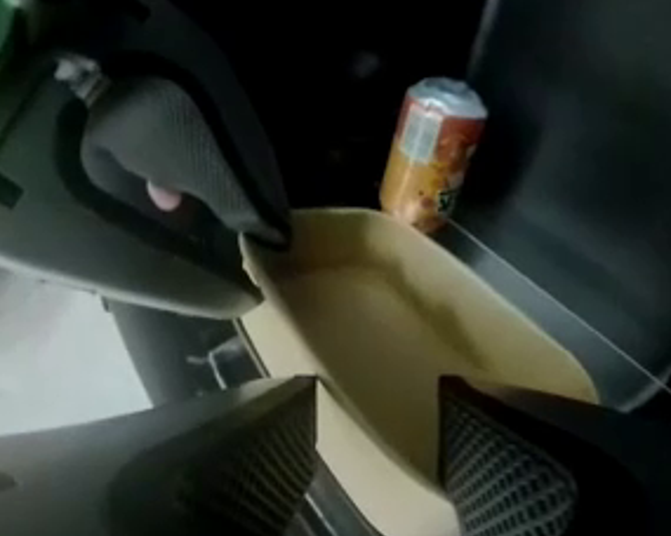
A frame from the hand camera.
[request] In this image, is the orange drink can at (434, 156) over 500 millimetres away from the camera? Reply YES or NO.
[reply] NO
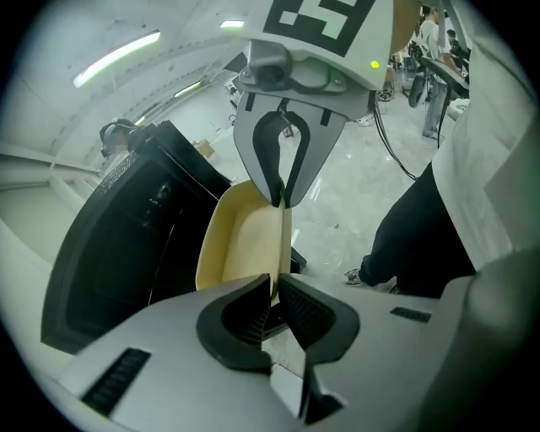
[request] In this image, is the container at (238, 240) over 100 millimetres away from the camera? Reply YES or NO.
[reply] YES
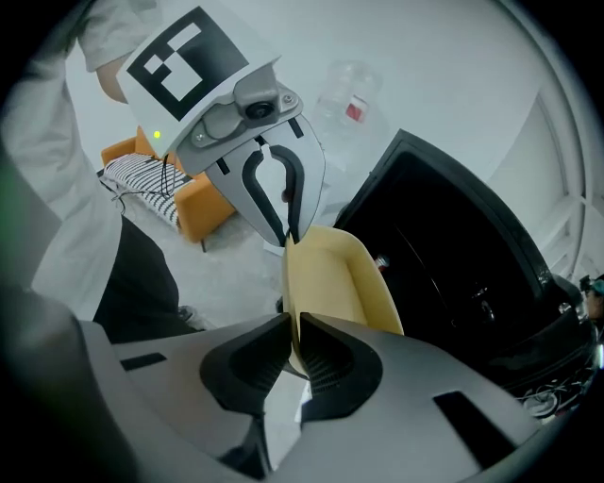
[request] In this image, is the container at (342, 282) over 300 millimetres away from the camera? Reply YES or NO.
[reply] NO
